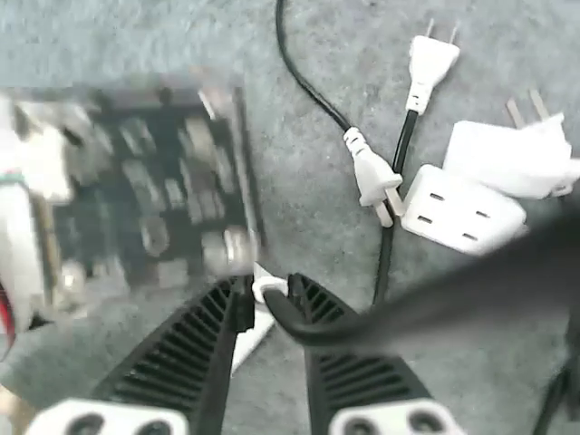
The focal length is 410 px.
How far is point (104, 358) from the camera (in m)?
0.218
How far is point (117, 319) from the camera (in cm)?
21.9
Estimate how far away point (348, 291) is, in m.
0.209
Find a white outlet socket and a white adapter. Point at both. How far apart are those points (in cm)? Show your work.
White outlet socket: pixel (462, 211), depth ≈ 19.0 cm
White adapter: pixel (507, 154), depth ≈ 18.7 cm
Offset in the image plane ≈ 3.2 cm
Depth offset = 19.0 − 18.7 = 0.3 cm
Straight-line distance = √(offset in the image plane² + depth offset²) = √(3.2² + 0.3²) = 3.2 cm
